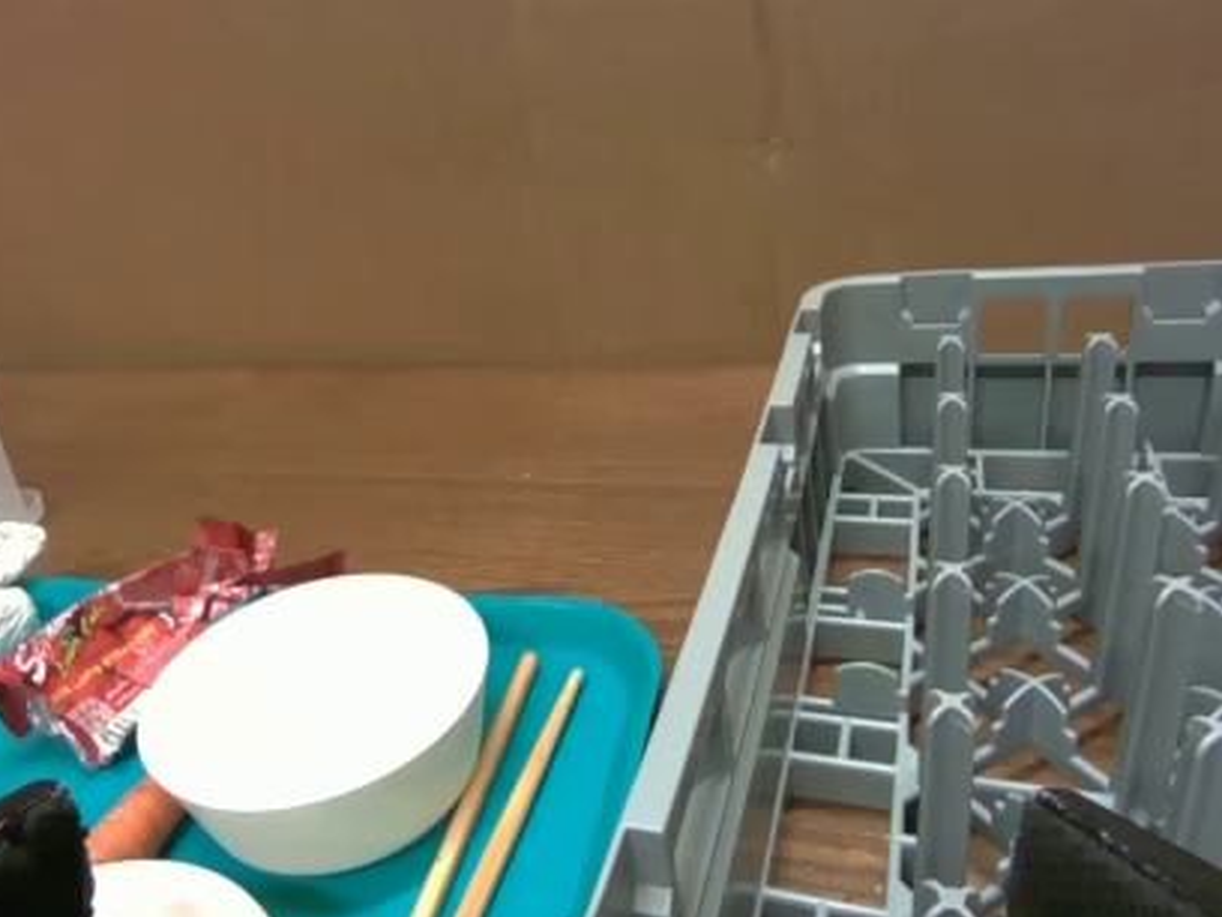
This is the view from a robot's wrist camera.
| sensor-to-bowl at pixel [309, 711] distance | 13.1 inches |
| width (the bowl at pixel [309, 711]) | 4.4 inches |
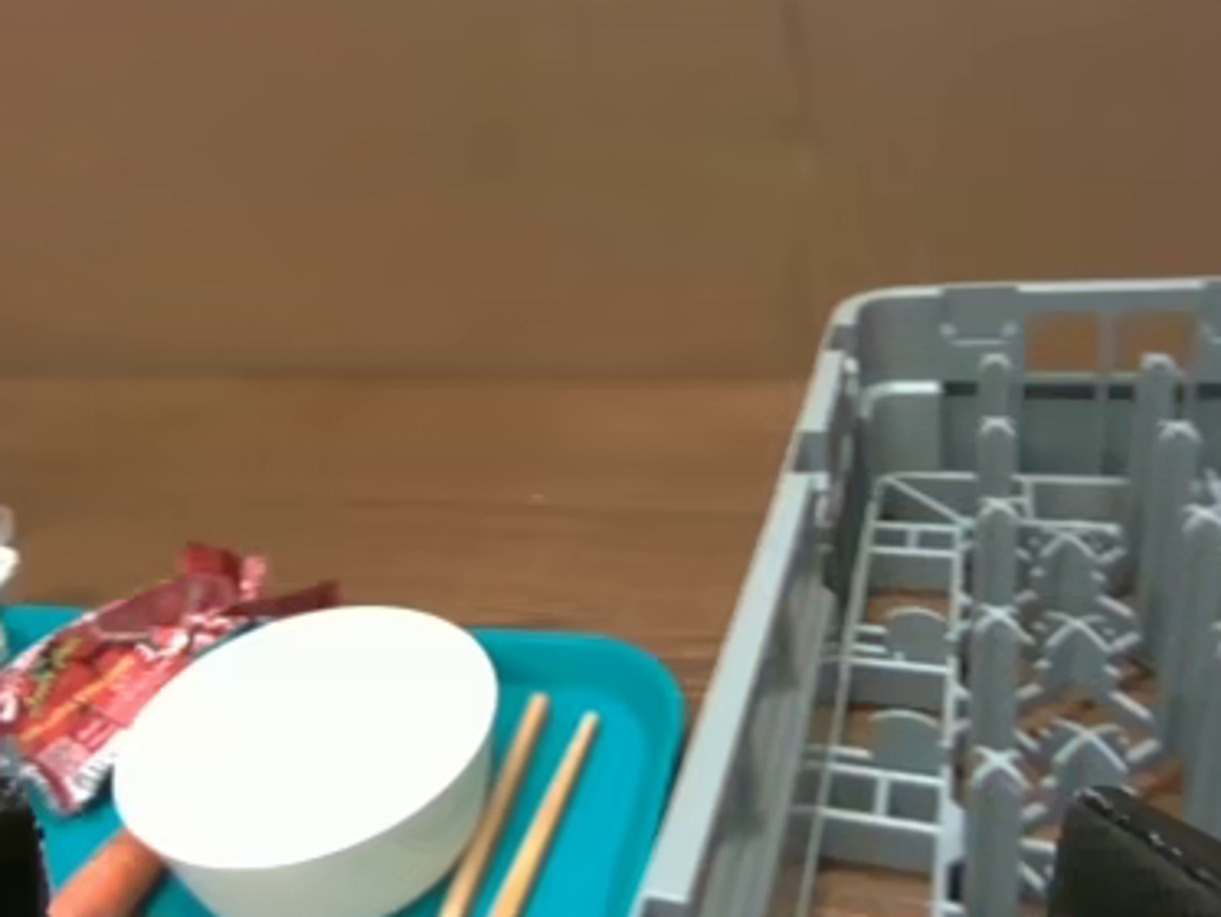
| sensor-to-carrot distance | 12.7 inches |
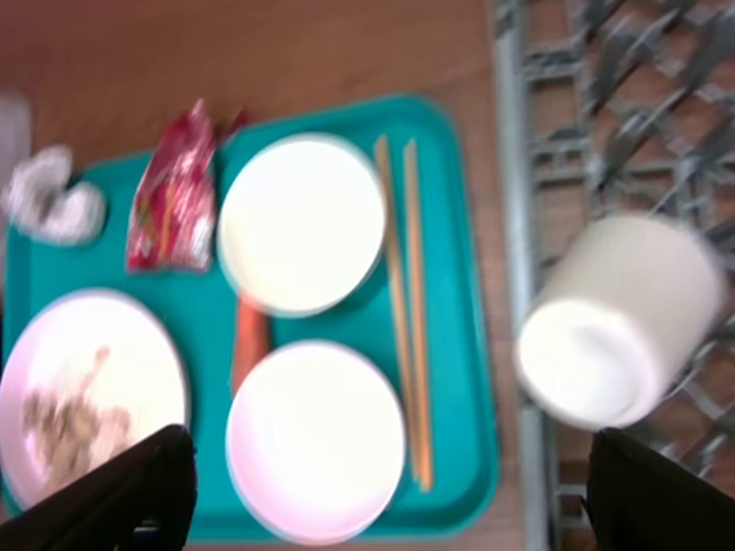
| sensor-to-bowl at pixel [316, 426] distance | 14.1 inches |
